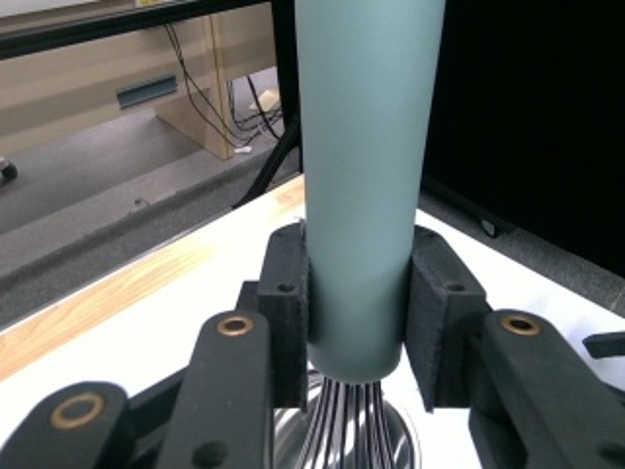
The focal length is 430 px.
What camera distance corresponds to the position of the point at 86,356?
414 mm

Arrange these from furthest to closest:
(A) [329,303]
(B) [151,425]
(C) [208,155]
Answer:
(C) [208,155] → (A) [329,303] → (B) [151,425]

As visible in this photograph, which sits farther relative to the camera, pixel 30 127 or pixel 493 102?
pixel 30 127

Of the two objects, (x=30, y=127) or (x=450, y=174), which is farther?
(x=30, y=127)

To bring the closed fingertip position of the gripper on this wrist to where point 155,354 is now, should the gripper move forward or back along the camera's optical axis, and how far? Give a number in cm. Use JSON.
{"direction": "forward", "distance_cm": 30.4}

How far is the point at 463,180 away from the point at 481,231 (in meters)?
0.69

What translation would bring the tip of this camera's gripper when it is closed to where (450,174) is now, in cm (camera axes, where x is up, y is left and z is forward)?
(14.6, -31.0, 87.0)

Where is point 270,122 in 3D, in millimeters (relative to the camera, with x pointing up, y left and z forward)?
(531, 198, 2003)

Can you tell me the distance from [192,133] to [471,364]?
1.97 m

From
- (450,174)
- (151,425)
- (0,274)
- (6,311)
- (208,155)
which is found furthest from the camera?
(208,155)

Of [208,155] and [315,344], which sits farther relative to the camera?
[208,155]

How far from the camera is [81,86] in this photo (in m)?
1.28

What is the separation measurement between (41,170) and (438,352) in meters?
2.04

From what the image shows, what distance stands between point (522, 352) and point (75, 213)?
173.3cm

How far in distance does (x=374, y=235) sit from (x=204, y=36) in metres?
1.60

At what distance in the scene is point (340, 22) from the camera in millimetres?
68

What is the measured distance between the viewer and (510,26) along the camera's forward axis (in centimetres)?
73.4

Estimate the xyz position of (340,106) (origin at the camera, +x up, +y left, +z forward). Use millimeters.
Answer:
(22, -5, 73)

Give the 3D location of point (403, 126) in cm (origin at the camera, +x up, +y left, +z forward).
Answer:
(1.9, -1.6, 7.5)

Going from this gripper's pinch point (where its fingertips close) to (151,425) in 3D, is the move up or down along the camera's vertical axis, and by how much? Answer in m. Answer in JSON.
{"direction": "down", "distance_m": 0.021}

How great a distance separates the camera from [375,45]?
68mm

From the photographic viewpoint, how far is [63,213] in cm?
153.9

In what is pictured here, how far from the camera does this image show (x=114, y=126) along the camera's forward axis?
2029 millimetres

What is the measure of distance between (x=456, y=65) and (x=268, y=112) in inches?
52.27

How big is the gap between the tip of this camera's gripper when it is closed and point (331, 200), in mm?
37

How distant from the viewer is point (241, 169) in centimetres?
177.1

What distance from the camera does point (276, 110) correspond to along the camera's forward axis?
6.772 feet
